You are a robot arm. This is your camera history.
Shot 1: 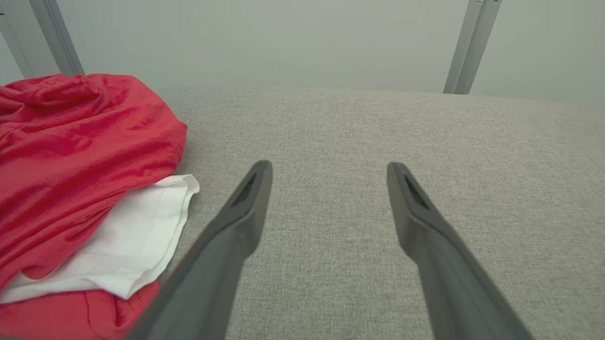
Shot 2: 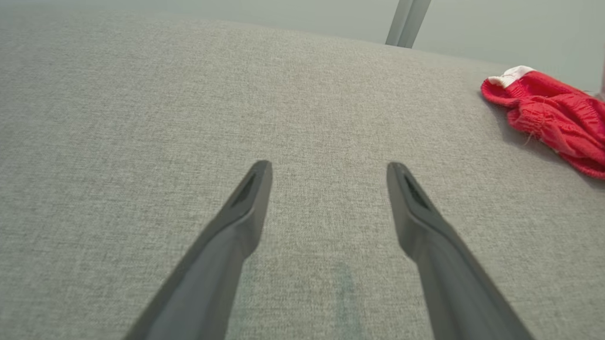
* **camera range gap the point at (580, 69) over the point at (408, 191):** 62.4cm
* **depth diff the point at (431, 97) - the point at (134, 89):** 5.0cm
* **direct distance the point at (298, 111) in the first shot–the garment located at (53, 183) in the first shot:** 24.7cm
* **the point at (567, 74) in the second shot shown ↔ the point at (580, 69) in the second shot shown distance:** 3.8cm
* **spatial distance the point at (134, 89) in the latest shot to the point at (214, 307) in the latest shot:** 20.2cm
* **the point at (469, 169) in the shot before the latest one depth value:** 26.0cm
